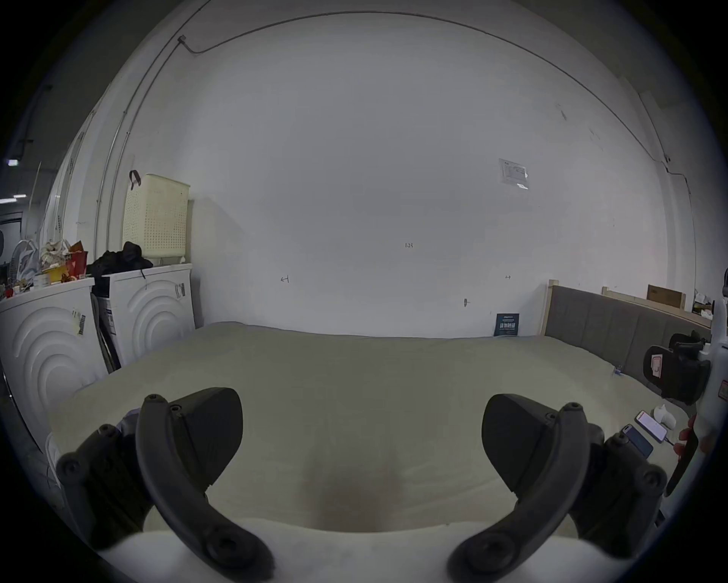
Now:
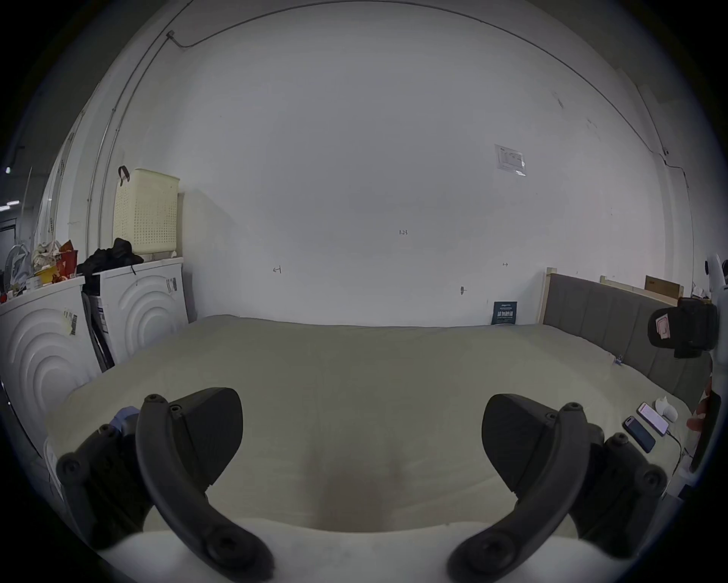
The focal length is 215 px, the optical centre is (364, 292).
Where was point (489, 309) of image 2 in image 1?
[492, 320]
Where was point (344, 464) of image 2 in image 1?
[348, 467]
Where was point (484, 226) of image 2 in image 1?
[487, 238]
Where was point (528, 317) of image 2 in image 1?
[530, 328]
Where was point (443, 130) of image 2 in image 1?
[448, 144]
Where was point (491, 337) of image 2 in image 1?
[493, 348]
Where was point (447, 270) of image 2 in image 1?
[451, 282]
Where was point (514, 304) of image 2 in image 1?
[516, 316]
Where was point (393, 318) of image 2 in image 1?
[397, 329]
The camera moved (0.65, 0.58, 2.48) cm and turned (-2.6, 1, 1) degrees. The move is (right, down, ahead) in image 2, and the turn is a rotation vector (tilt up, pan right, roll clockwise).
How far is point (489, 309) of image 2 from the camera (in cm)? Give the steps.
Match in image 1: (492, 320)
Lens distortion: too large to triangulate
Estimated depth ≈ 109.8 cm
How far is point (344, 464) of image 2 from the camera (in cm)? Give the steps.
Match in image 1: (348, 467)
Lens distortion: too large to triangulate
Estimated depth ≈ 30.3 cm
